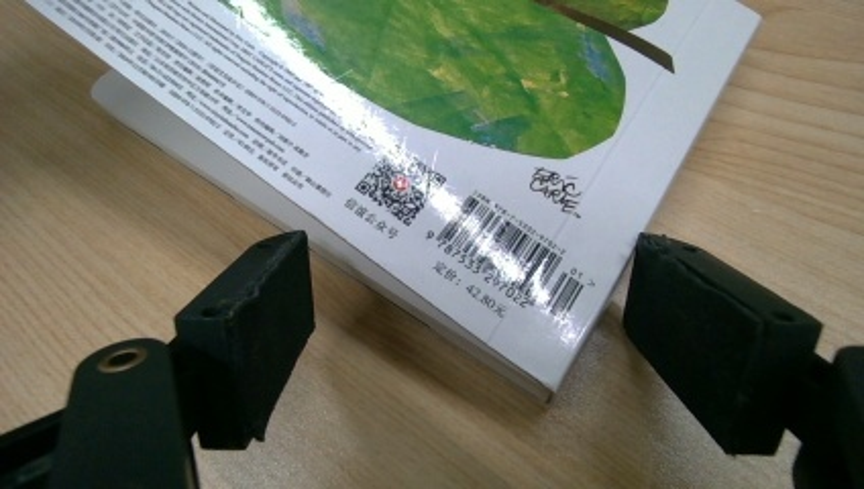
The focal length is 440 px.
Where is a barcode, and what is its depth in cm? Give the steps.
Position in the image: (481, 237)
Opposite edges: (453, 218), (577, 297)
Size in pixels = √((577 − 453)² + (297 − 218)²) = 147 px
True size ≈ 2.8 cm
Distance from the camera = focal length × true size ÷ size in pixels = 440 × 2.8 ÷ 147 = 8.4 cm
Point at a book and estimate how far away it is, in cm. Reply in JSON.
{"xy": [457, 133], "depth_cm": 9.7}
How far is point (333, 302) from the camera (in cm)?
11.5
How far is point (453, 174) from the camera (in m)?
0.094
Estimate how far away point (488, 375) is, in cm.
10.2
